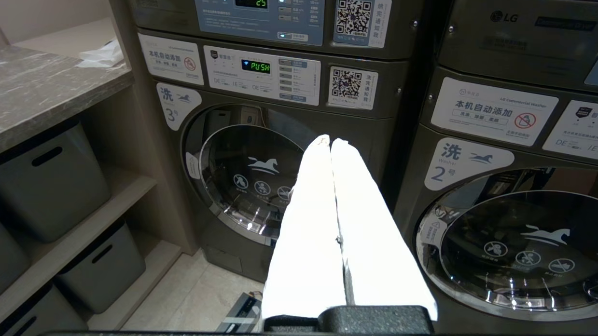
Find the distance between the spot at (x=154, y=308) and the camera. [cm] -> The depth is 123.4 cm.
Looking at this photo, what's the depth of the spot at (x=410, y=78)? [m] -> Somewhere near 0.658 m.
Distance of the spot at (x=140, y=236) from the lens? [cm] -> Somewhere near 143.9 cm.
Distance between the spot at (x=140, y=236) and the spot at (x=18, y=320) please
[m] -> Looks like 0.585 m.
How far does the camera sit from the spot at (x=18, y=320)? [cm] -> 86.5 cm or so.
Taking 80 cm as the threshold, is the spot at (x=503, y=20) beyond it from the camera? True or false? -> false
